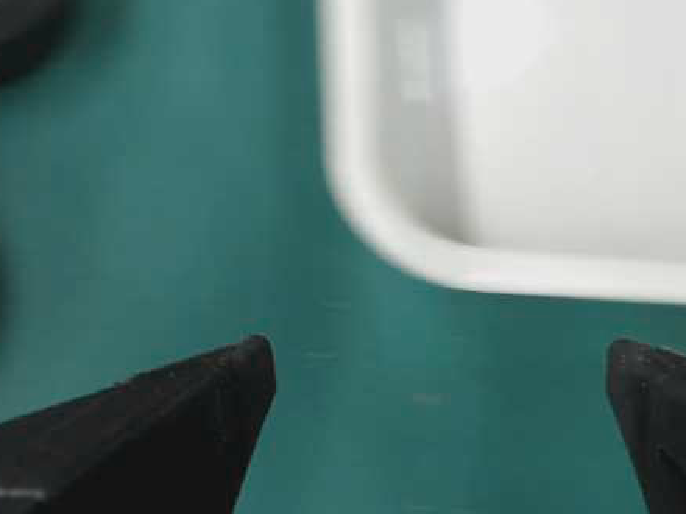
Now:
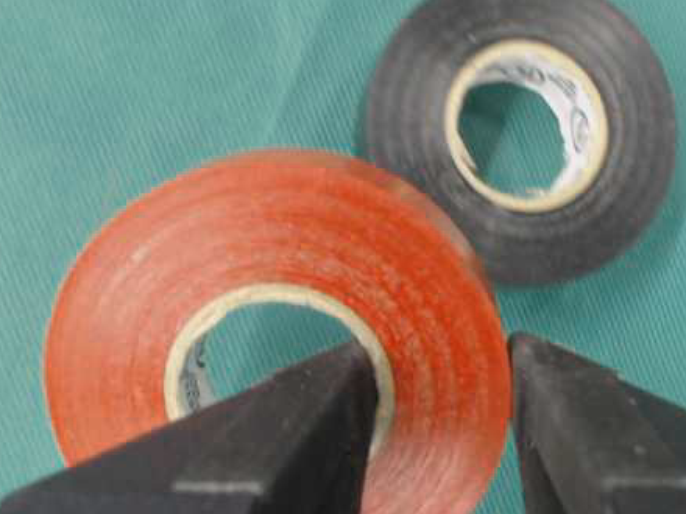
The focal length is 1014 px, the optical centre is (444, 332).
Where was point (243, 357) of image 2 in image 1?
out of view
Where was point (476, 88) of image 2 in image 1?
out of view
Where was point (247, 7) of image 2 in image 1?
out of view
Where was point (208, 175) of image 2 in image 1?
out of view
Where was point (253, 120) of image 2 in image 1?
out of view
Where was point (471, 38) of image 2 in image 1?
out of view
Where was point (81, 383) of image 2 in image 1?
out of view
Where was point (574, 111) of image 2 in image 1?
out of view
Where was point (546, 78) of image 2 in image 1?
out of view
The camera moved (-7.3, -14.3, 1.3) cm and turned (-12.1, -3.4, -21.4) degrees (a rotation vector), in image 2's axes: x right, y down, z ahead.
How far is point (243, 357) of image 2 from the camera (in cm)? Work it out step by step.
Same point in image 1: out of view, so can't triangulate
Estimated depth ≈ 22.0 cm
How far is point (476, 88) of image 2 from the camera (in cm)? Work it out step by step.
Same point in image 1: out of view, so can't triangulate
Estimated depth ≈ 23.5 cm
